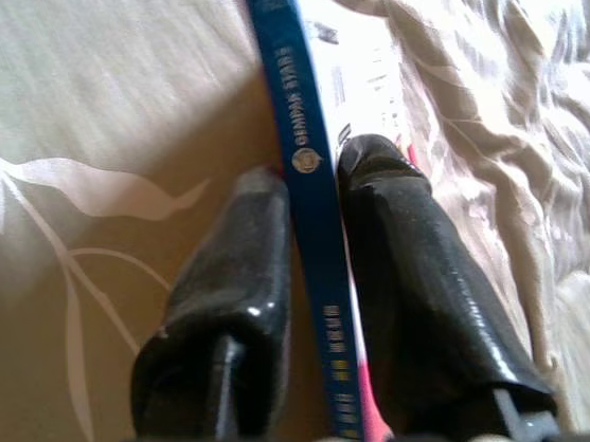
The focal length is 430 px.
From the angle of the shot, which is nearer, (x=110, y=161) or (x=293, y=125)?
(x=293, y=125)

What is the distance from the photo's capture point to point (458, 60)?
0.274 m

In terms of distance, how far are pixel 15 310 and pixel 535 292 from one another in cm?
29.7

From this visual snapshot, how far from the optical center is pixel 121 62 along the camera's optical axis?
167mm

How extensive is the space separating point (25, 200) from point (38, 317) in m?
0.041

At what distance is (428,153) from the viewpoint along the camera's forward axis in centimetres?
25.3

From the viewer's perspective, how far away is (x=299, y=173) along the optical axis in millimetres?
87

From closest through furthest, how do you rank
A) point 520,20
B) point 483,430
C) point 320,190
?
point 483,430 → point 320,190 → point 520,20

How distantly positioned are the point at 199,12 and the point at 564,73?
1.072 ft

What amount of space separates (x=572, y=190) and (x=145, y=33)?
0.331m

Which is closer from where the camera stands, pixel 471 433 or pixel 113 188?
pixel 471 433

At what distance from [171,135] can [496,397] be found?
15.0 centimetres

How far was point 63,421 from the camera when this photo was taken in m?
0.149

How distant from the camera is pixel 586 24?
38.9 centimetres

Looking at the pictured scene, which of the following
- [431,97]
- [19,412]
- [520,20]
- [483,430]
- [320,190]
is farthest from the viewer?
[520,20]

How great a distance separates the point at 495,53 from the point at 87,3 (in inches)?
10.55

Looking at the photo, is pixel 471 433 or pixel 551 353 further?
pixel 551 353

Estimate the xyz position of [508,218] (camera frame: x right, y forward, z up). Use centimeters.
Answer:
(14.6, 28.3, 0.2)

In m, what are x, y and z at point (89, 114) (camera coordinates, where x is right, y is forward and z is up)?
(-0.077, 0.158, 0.040)

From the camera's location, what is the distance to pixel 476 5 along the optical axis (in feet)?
0.979

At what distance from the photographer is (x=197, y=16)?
0.186 metres

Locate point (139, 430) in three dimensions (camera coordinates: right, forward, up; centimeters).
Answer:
(-2.5, 6.6, -3.3)

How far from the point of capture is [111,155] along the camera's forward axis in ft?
0.526
